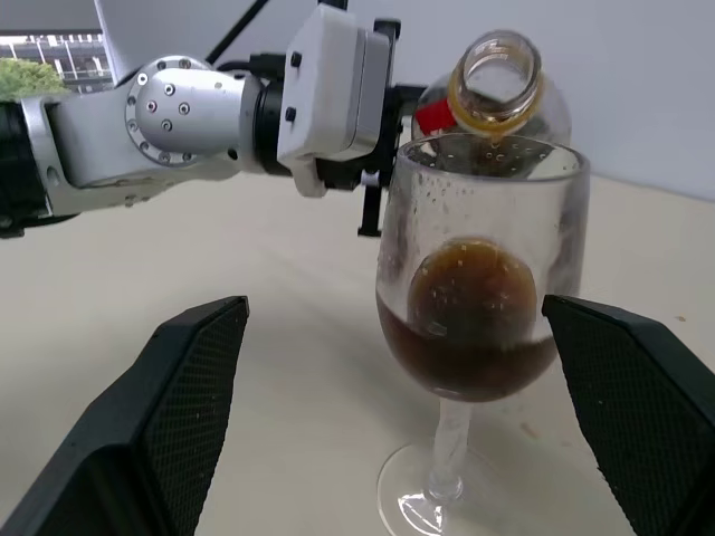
The real-world distance between pixel (311, 314) and pixel (460, 359) is approximately 0.232 meters.
The distance from pixel (273, 86) to pixel (238, 319) is 0.151 meters.
The camera sees pixel (238, 319) at a depth of 0.095 meters.
Seen from the camera, pixel (273, 86) lies further off than pixel (349, 134) by about 0.051 meters.
Looking through the camera, pixel (426, 115) is about 0.173 meters away.
